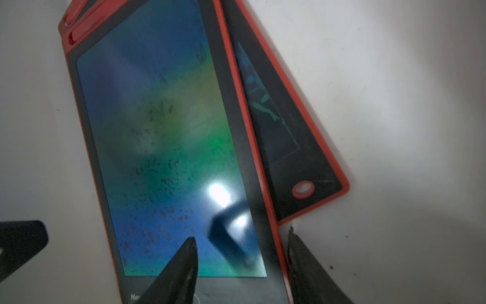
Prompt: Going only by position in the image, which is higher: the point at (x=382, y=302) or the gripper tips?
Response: the gripper tips

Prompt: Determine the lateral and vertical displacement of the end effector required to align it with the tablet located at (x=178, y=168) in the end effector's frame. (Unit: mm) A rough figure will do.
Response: 42 millimeters left, then 26 millimeters up

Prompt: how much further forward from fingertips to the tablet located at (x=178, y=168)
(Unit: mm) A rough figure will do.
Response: 33 millimeters

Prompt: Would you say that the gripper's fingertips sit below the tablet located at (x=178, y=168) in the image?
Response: yes

